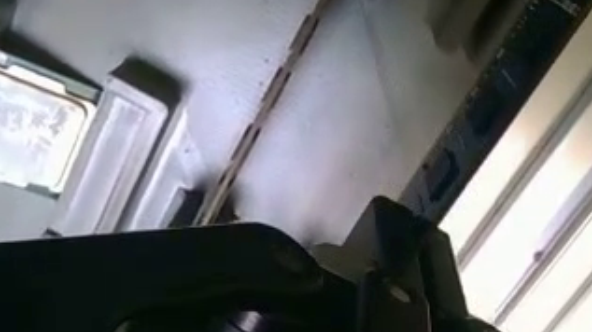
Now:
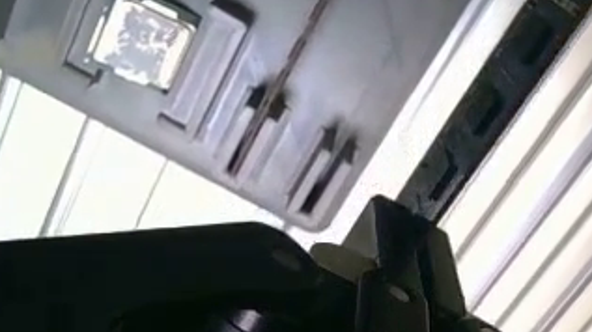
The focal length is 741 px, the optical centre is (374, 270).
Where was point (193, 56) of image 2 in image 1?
[92, 148]
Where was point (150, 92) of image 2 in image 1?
[31, 198]
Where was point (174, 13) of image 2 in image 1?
[60, 86]
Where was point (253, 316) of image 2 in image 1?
on the gripper
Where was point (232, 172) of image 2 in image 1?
hidden
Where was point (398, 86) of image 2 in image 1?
hidden
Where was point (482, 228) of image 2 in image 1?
out of view
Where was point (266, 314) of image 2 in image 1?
on the gripper
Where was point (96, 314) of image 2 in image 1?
on the gripper
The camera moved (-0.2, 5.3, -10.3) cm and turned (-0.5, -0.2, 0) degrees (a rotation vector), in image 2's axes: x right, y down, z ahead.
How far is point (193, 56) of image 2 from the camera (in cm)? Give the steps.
Same point in image 1: (92, 148)
Lens distortion: small
Corrected for the turn = (92, 148) rotated by (0.5, 0.2, 0) degrees = (95, 142)
Disparity in x = 95 - 193 = -98 px
Pixels from centre = 95 - 374 = -279 px
Depth = (focal length * move right - pixels from centre * move ahead) / disparity = (741 * (-0.2) - (-279) * (-10.3)) / (-98) = (-148.2 - 2873.7) / (-98) = -3021.9 / (-98) = 30.8 cm
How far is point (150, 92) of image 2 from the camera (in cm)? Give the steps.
Same point in image 1: (31, 198)
Lens distortion: small
Corrected for the turn = (31, 198) rotated by (0.5, 0.2, 0) degrees = (34, 192)
Disparity in x = 34 - 150 = -116 px
Pixels from centre = 34 - 374 = -340 px
Depth = (focal length * move right - pixels from centre * move ahead) / disparity = (741 * (-0.2) - (-340) * (-10.3)) / (-116) = (-148.2 - 3502) / (-116) = -3650.2 / (-116) = 31.5 cm
